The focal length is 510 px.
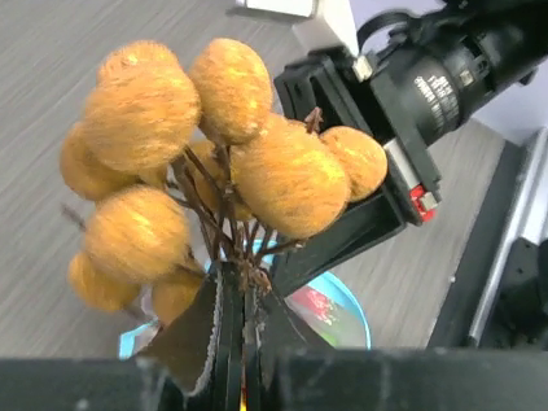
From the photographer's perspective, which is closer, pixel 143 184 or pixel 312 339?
pixel 312 339

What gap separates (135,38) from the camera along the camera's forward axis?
2.197 feet

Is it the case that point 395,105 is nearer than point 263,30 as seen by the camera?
Yes

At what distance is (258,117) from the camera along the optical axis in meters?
0.12

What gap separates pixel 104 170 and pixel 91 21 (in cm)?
62.6

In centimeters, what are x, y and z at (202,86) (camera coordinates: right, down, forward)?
(-1.7, -2.9, 12.2)

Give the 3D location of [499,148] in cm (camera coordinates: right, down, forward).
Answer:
(31.8, -8.1, 73.3)

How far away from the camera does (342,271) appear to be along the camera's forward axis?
1.869ft

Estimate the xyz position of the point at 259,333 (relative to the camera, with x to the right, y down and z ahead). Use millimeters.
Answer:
(-3, 23, 93)

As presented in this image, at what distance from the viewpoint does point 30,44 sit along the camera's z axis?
0.62m

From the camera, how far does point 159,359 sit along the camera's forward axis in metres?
0.08

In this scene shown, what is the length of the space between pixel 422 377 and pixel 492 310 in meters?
0.61

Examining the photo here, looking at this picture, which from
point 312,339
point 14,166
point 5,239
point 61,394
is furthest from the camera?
point 14,166

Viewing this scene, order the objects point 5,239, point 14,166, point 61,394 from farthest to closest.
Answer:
point 14,166 → point 5,239 → point 61,394

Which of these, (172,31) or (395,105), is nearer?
(395,105)

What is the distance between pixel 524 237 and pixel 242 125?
62.6 centimetres

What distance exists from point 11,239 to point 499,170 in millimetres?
618

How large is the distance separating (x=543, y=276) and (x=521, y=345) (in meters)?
0.10

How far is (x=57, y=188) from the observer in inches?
21.17

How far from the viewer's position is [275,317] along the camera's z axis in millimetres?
102

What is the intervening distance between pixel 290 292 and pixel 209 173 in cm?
16.4

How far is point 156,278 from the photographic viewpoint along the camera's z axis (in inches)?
4.78

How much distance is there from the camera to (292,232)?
0.12 m
